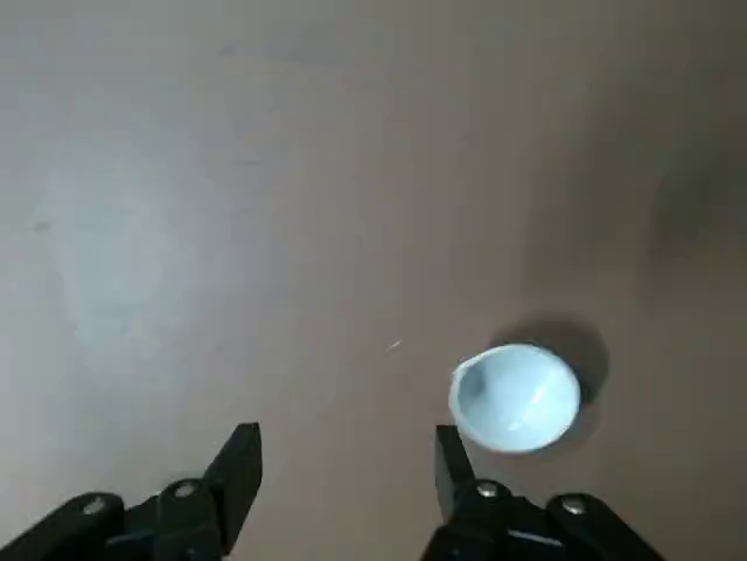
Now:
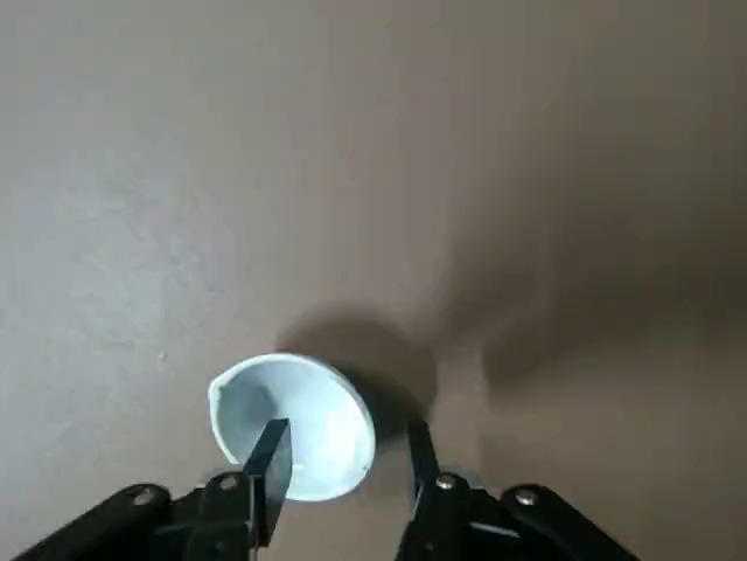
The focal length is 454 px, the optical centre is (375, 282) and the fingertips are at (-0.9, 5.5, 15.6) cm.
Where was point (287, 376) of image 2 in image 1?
[511, 360]
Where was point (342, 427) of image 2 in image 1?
[551, 392]
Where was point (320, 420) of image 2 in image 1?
[533, 389]
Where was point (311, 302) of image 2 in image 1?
[521, 312]
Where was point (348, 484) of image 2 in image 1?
[555, 435]
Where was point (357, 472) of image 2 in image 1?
[563, 426]
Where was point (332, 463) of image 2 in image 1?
[544, 419]
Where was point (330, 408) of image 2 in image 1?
[542, 380]
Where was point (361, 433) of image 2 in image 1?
[568, 396]
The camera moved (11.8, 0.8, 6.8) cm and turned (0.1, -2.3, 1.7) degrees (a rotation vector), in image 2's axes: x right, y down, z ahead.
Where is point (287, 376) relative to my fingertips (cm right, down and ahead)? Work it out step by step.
Match in image 1: (511, 360)
Lens distortion: small
With the camera's turn undone = (511, 360) rotated by (-0.1, 2.3, -1.7) degrees = (533, 357)
Disparity in x = 533 - 287 = 246 px
Pixels from centre = 533 - 375 = 158 px
Depth = (focal length * move right - pixels from centre * move ahead) / disparity = (454 * 11.8 - 158 * 6.8) / 246 = (5357.2 - 1074.4) / 246 = 4282.8 / 246 = 17.4 cm
Right of the camera = (x - centre x) * depth / focal length = (287 - 375) * 17.4 / 454 = -3.4 cm
Down from the camera = (y - centre y) * depth / focal length = (376 - 282) * 17.4 / 454 = 3.6 cm
Offset = (right, down, depth) - fingertips = (-3.4, 3.6, 17.4) - (-0.9, 5.5, 15.6) = (-2.5, -1.9, 1.8) cm
If I closed now, would that point be between the fingertips? no
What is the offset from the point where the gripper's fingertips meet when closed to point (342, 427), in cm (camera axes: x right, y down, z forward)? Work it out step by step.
Match in image 1: (551, 392)
Lens distortion: small
With the camera's turn undone = (551, 392) rotated by (-0.1, 2.3, -1.7) degrees = (576, 389)
Disparity in x = 576 - 342 = 234 px
Pixels from centre = 576 - 375 = 201 px
Depth = (focal length * move right - pixels from centre * move ahead) / disparity = (454 * 11.8 - 201 * 6.8) / 234 = (5357.2 - 1366.8) / 234 = 3990.4 / 234 = 17.1 cm
Right of the camera = (x - centre x) * depth / focal length = (342 - 375) * 17.1 / 454 = -1.2 cm
Down from the camera = (y - centre y) * depth / focal length = (427 - 282) * 17.1 / 454 = 5.5 cm
Offset = (right, down, depth) - fingertips = (-1.2, 5.5, 17.1) - (-0.9, 5.5, 15.6) = (-0.3, 0.0, 1.5) cm
If I closed now, would that point be between the fingertips? no
